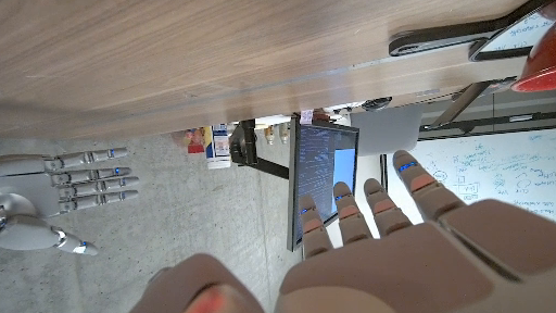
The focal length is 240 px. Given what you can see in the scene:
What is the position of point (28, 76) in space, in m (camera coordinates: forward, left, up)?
(0.305, 0.274, 0.079)

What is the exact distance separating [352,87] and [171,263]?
3.550 feet

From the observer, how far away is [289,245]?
2.326 ft

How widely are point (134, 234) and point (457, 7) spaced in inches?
45.13

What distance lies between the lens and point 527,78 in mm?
212

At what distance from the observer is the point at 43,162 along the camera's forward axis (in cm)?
40.1

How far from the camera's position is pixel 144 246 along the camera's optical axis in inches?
40.39

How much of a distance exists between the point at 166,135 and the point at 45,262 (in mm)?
584

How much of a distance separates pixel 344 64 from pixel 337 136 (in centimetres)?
62.3

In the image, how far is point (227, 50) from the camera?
267mm

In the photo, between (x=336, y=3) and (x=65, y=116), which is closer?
(x=336, y=3)

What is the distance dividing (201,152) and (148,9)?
109.8 centimetres

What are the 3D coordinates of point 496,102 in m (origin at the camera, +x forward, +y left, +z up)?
(1.591, -1.553, 0.351)

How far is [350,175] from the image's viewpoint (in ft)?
3.582

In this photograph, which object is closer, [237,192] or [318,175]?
[318,175]

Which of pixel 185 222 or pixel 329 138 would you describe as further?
pixel 185 222

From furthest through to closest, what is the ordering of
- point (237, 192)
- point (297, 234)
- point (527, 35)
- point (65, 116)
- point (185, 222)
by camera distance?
point (237, 192)
point (185, 222)
point (297, 234)
point (65, 116)
point (527, 35)

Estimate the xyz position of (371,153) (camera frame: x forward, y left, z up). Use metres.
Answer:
(1.678, -0.680, 0.016)

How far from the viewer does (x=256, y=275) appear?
5.559 ft

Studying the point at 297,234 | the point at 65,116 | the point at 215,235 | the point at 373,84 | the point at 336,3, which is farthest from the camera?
the point at 215,235

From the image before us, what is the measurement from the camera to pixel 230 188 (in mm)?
1533

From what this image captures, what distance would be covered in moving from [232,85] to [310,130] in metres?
0.398

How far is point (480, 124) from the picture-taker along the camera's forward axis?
1.573 metres
